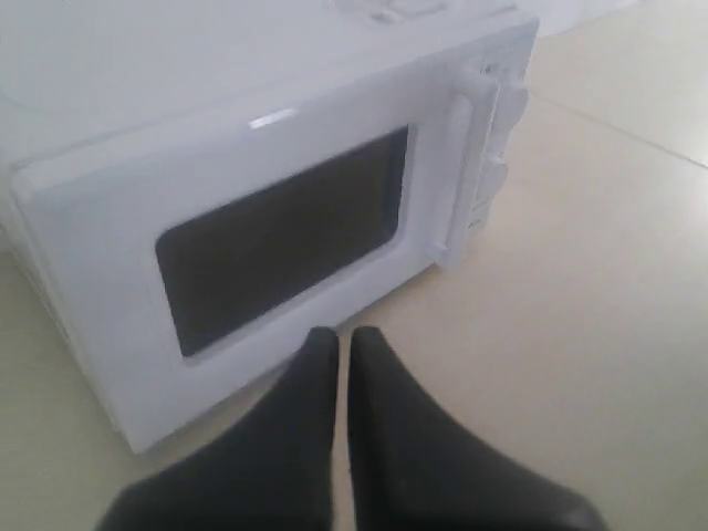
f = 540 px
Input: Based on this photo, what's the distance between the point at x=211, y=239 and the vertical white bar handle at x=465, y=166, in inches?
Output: Straight line: 9.5 inches.
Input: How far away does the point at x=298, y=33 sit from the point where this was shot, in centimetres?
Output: 42.9 centimetres, roughly.
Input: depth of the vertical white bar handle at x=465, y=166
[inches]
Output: Approximately 19.2 inches.
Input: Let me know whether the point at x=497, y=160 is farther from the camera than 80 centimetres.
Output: no
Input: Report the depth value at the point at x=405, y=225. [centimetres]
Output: Close to 50.8 centimetres.
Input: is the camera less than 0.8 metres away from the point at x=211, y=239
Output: yes
